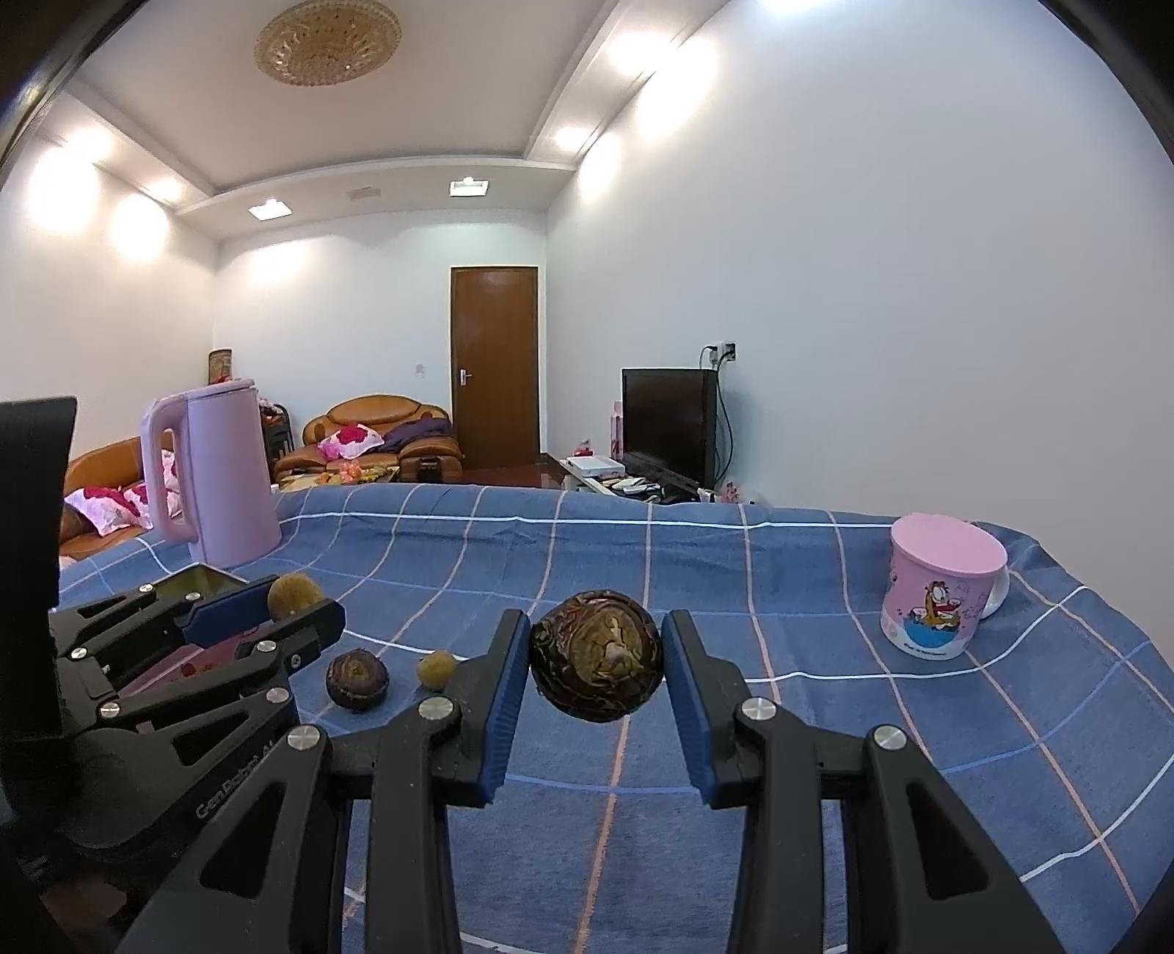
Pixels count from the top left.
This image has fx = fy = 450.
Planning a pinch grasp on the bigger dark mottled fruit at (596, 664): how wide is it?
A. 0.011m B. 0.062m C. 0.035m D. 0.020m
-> C
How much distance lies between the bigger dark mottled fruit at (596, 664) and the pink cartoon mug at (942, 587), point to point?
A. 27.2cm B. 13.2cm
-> A
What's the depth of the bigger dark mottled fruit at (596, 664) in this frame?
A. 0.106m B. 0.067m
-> A
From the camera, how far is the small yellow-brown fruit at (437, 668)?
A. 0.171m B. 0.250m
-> B
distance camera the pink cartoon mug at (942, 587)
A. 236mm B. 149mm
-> A
